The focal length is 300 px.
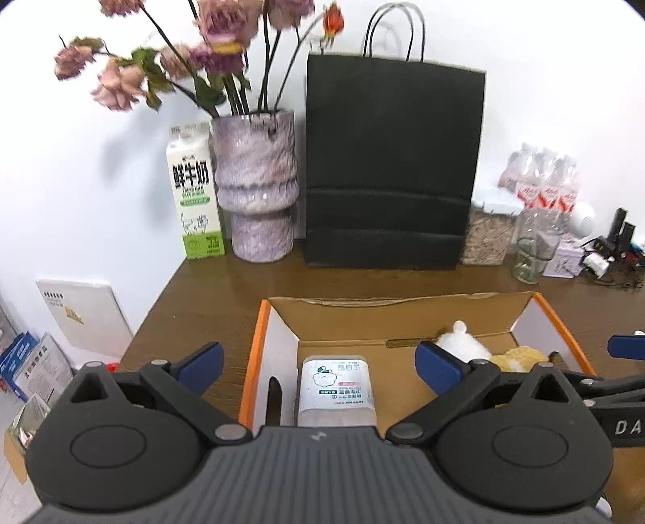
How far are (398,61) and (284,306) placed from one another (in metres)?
0.349

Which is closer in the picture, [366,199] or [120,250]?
[366,199]

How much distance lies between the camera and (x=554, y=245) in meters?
0.434

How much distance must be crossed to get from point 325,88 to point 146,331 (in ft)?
1.342

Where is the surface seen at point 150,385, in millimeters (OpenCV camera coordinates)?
(-52, 35, 76)

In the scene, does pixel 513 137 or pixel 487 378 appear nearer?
pixel 487 378

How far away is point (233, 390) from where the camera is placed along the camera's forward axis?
293 mm

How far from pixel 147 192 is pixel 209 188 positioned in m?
0.215

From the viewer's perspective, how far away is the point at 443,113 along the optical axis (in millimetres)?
351

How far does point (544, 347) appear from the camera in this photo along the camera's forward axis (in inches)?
10.83

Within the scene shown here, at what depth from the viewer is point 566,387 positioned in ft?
0.210

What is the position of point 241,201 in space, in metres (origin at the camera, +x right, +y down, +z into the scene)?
(-0.116, -0.100, 0.423)

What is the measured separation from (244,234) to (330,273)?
152 millimetres

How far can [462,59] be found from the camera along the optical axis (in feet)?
1.266

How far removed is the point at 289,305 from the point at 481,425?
267 millimetres

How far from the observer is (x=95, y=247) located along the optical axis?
2.077 feet

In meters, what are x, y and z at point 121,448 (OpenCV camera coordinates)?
(-0.041, 0.037, 0.044)

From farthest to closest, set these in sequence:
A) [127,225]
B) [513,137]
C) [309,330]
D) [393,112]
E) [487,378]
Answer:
1. [127,225]
2. [513,137]
3. [393,112]
4. [309,330]
5. [487,378]

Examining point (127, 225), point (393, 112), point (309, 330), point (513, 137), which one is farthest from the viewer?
point (127, 225)

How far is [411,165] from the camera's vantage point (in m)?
0.400

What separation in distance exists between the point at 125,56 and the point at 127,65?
270 millimetres

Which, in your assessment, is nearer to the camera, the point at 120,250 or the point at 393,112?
the point at 393,112

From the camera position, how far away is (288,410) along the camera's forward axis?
0.253 metres
